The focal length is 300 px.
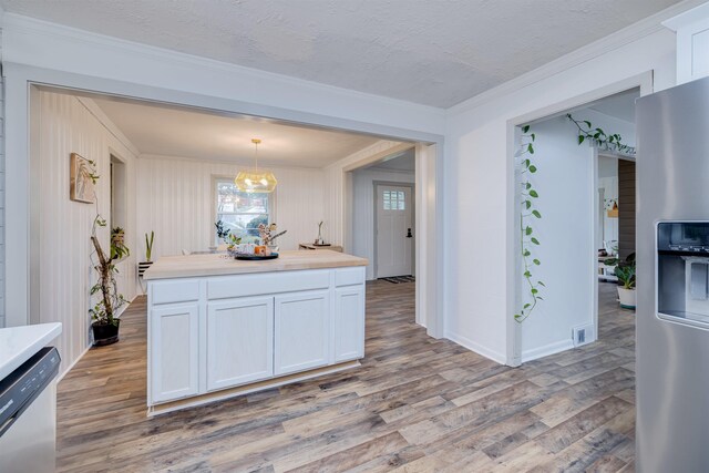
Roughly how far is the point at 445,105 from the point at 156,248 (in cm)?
514

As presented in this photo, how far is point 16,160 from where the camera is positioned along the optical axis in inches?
70.1

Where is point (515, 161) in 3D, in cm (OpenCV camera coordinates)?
(140, -66, 265)

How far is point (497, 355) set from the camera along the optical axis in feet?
9.16

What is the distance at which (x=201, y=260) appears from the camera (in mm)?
2373

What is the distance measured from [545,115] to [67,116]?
3951mm

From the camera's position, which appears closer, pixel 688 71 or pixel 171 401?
pixel 688 71

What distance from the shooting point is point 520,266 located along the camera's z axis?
2.69 m

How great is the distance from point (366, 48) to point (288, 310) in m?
1.99

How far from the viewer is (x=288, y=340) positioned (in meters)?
2.33

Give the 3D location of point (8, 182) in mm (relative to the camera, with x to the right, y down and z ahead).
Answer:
(-2014, -316, 1771)

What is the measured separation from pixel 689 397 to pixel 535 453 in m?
0.78

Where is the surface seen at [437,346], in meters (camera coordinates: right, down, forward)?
(0.85, 1.13, 3.14)

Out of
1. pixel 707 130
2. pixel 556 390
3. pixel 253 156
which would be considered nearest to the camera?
pixel 707 130

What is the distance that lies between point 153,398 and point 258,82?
240cm

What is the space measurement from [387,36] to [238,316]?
2152 millimetres

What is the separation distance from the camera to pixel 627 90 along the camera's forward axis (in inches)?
76.9

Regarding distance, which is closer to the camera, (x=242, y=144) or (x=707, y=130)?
(x=707, y=130)

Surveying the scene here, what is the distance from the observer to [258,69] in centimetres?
243

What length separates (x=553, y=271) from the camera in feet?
9.68

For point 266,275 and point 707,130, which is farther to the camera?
point 266,275

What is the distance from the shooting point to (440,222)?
336 cm

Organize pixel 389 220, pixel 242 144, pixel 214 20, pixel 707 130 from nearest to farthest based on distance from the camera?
1. pixel 707 130
2. pixel 214 20
3. pixel 242 144
4. pixel 389 220
